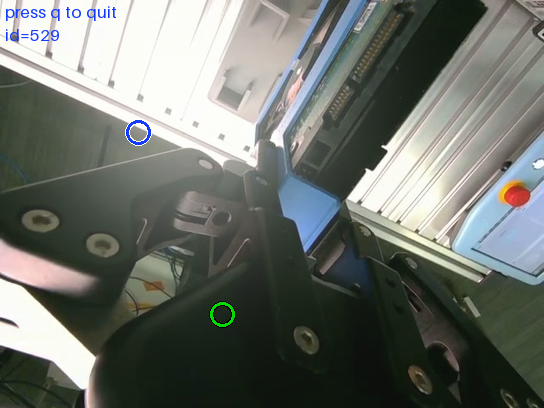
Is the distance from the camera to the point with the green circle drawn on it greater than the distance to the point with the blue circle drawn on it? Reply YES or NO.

NO

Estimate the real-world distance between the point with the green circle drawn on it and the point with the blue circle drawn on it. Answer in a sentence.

Measured point to point, the point with the green circle drawn on it and the point with the blue circle drawn on it are 54.4 inches apart.

